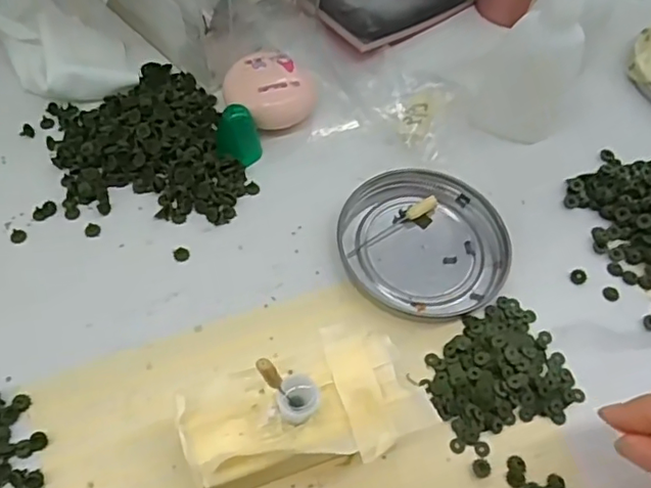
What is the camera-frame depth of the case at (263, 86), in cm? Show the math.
Edges: (222, 91), (316, 91)
Actual span across the view: about 5.0 cm
Span in pixels = 316 - 222 = 94 px
Focal length: about 600 px
Depth = focal length * actual span / span in pixels = 600 * 5.0 / 94 = 31.9 cm
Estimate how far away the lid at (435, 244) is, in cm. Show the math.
Edges: (336, 244), (511, 244)
Actual span across the view: about 8.3 cm
Span in pixels = 511 - 336 = 175 px
Depth = focal length * actual span / span in pixels = 600 * 8.3 / 175 = 28.5 cm
